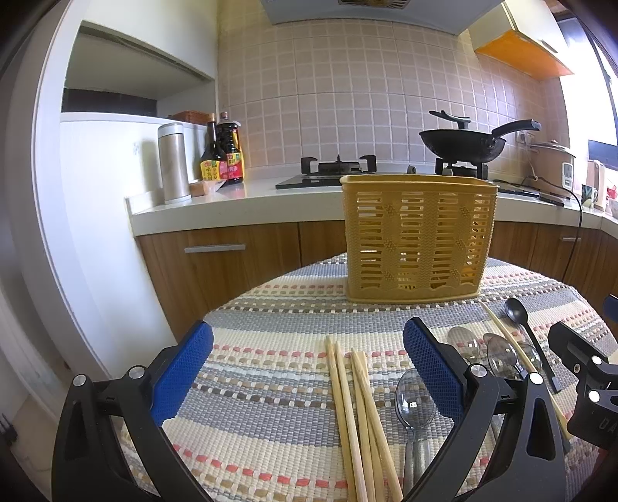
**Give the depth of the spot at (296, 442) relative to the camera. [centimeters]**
13.3 cm

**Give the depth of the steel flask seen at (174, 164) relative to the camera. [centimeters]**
47.6 cm

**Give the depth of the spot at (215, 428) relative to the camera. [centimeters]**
14.3 cm

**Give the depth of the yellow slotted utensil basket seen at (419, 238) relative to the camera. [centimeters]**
23.6 cm

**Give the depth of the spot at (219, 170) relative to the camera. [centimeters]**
71.5 cm

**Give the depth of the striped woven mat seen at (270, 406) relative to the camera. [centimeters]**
16.6 cm

